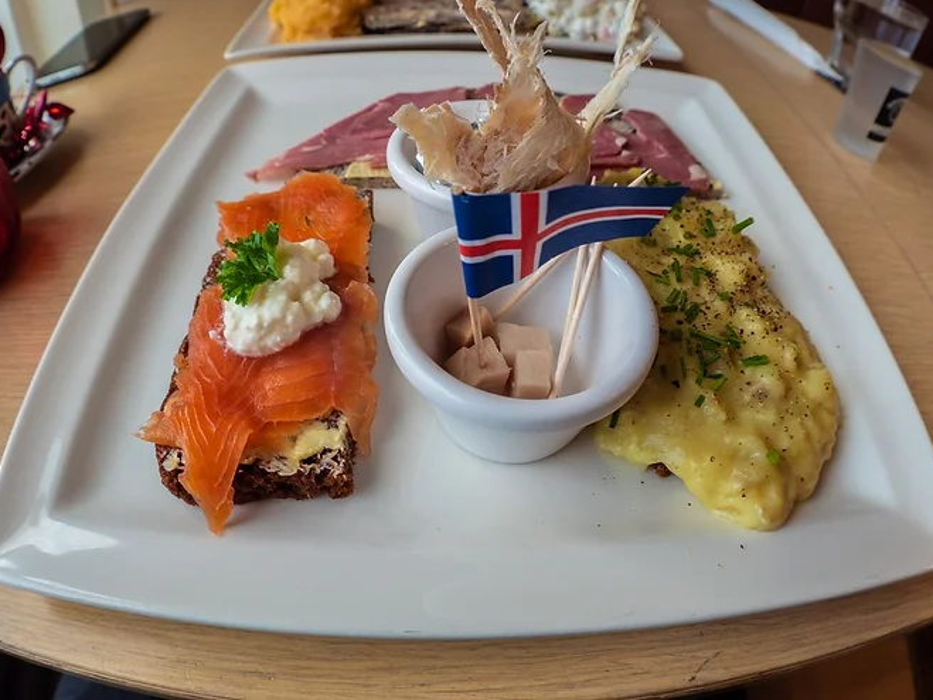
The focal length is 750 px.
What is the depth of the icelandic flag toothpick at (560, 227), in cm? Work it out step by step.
Opposite edges: (454, 210), (686, 193)
True size ≈ 6.9 cm
Apparent size = sqrt((686 - 454)^2 + (210 - 193)^2) = 233 px
Depth = focal length * true size / apparent size = 750 * 6.9 / 233 = 22.2 cm
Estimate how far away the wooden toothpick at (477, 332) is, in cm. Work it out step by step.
Opposite edges: (472, 299), (483, 366)
True size ≈ 2.3 cm
Apparent size = sqrt((483 - 472)^2 + (366 - 299)^2) = 68 px
Depth = focal length * true size / apparent size = 750 * 2.3 / 68 = 25.4 cm
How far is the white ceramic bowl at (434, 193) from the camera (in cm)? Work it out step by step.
Opposite edges: (463, 100), (421, 237)
True size ≈ 6.3 cm
Apparent size = sqrt((463 - 421)^2 + (237 - 100)^2) = 143 px
Depth = focal length * true size / apparent size = 750 * 6.3 / 143 = 33.0 cm
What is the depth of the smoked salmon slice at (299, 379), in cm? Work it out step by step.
Opposite edges: (335, 176), (213, 533)
True size ≈ 12.4 cm
Apparent size = sqrt((335 - 213)^2 + (533 - 176)^2) = 377 px
Depth = focal length * true size / apparent size = 750 * 12.4 / 377 = 24.7 cm
